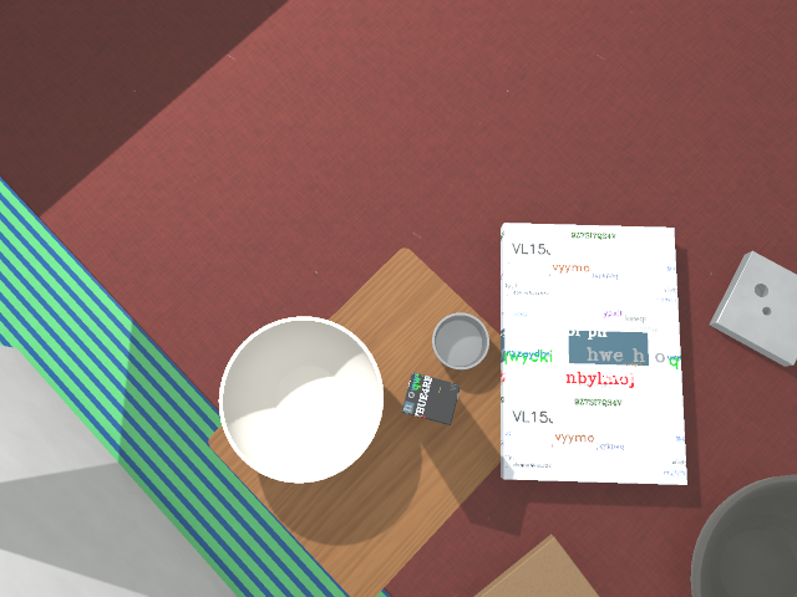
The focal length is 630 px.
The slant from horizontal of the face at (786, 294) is 0°.
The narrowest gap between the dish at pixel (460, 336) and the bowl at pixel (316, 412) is 61 mm.
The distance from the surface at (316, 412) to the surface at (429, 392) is 135 mm.
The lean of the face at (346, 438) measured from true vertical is 45°.
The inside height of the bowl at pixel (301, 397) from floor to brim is 48 mm.
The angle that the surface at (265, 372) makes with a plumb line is 50°.
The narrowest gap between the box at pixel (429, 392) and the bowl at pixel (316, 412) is 17 mm.
